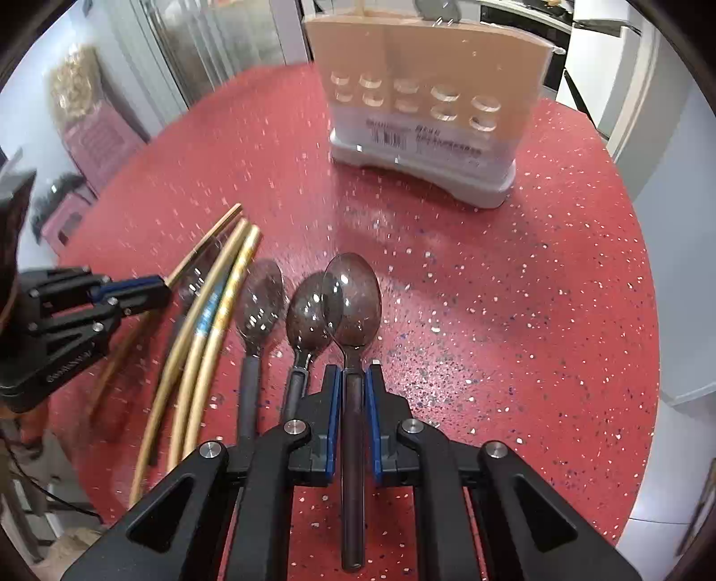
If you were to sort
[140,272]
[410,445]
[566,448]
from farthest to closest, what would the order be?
1. [140,272]
2. [566,448]
3. [410,445]

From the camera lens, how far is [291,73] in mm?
381

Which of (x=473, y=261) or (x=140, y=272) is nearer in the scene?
(x=473, y=261)

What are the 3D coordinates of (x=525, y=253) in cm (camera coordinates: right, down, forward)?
(11.9, -3.5, 15.8)

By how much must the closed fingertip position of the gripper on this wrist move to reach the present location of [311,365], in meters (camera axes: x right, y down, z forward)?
(-0.022, -0.004, 0.013)

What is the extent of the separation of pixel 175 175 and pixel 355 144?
22.7cm

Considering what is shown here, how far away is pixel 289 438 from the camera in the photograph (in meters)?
0.071

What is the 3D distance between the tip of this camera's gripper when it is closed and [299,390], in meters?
0.028

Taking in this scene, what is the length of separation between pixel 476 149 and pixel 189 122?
47.5 cm

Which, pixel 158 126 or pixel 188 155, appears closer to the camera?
pixel 188 155

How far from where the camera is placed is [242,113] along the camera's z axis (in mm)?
308

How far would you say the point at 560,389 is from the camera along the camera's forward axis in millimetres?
119

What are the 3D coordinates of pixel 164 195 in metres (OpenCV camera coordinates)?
(-0.209, -0.124, 0.241)

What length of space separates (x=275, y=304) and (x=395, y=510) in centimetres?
12.8

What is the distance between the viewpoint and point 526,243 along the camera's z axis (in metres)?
0.161

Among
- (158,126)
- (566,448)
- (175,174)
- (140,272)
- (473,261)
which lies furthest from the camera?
(158,126)

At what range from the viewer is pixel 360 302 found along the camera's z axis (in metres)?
0.123

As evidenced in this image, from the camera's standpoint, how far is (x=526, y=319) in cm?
13.9

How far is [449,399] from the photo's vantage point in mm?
128

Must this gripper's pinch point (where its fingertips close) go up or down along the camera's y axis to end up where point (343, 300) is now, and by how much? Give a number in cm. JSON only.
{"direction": "up", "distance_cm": 3.9}

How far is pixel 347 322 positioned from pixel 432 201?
0.120 metres

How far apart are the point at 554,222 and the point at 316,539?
0.265 metres

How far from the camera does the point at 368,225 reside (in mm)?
180

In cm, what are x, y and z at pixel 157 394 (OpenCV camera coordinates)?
(-12.2, 5.6, 13.6)

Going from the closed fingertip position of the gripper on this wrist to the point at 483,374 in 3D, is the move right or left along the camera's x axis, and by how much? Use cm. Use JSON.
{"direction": "right", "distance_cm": 6.9}

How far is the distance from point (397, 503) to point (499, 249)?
0.536ft

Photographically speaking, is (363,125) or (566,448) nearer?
(566,448)
